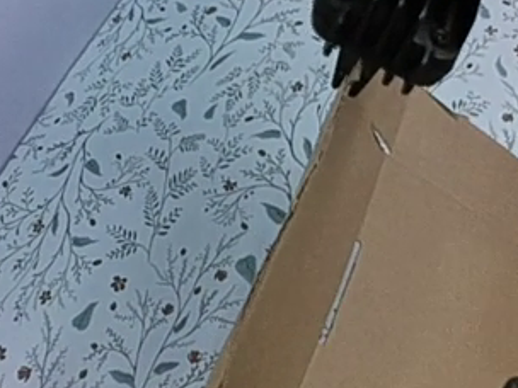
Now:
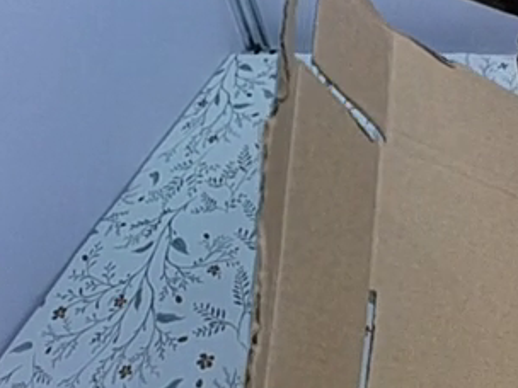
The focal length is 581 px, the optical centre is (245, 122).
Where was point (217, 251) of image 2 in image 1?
[128, 171]
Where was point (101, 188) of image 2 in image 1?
[17, 112]
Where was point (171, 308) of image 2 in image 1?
[85, 232]
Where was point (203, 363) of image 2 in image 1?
[117, 285]
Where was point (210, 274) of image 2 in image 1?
[122, 196]
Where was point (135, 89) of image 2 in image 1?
[46, 11]
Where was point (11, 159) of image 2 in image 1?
out of view
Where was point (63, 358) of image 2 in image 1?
out of view
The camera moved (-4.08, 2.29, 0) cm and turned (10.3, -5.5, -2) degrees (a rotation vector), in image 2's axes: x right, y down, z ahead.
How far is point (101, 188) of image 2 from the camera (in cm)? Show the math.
In image 1: (17, 112)
Lens distortion: too large to triangulate
Estimated depth ~ 70.0 cm
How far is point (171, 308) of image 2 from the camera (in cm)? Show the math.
In image 1: (85, 232)
Lens distortion: too large to triangulate
Estimated depth ~ 55.7 cm
